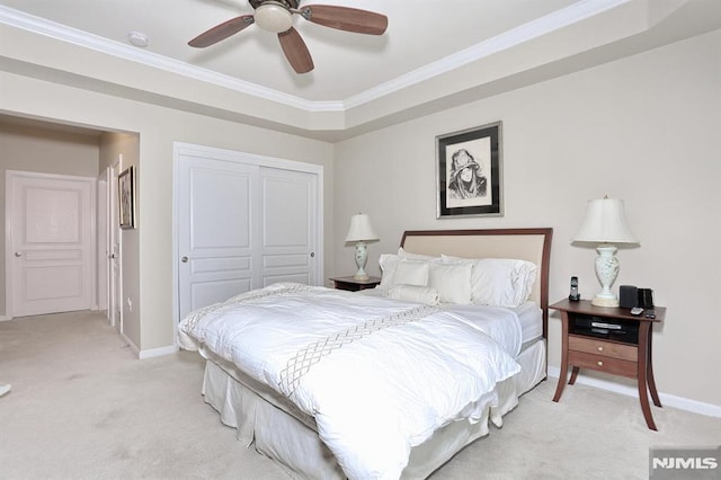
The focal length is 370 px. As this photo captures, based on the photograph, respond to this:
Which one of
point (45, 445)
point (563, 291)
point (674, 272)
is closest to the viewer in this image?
point (45, 445)

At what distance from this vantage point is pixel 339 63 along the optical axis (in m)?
3.53

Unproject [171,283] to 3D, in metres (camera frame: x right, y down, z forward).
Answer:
(-1.99, 0.46, 3.92)

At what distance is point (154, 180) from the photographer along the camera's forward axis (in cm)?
380

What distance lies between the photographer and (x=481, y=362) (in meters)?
1.78

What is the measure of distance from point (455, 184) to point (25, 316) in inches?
252

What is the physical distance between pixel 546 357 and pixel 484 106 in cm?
238

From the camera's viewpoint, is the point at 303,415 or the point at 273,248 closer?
the point at 303,415

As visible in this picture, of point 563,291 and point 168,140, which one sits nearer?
point 563,291

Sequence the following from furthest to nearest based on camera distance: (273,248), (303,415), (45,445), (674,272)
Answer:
(273,248) → (674,272) → (45,445) → (303,415)

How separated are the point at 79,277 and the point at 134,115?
3.80m

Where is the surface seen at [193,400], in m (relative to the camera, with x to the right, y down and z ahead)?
(-1.22, 1.17, 2.72)

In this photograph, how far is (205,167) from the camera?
4121 mm

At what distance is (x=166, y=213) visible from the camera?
12.7 ft

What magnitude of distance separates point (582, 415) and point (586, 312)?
67cm

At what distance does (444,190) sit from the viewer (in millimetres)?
3975

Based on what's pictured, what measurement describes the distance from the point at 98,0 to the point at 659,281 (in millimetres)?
4462

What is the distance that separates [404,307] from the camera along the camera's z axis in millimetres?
2303

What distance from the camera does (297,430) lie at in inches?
70.4

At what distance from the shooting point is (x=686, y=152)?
2580 millimetres

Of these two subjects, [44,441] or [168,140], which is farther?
[168,140]

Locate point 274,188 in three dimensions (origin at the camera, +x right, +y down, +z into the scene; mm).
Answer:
(-1099, -653, 4750)

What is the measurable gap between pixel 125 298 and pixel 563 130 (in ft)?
15.6
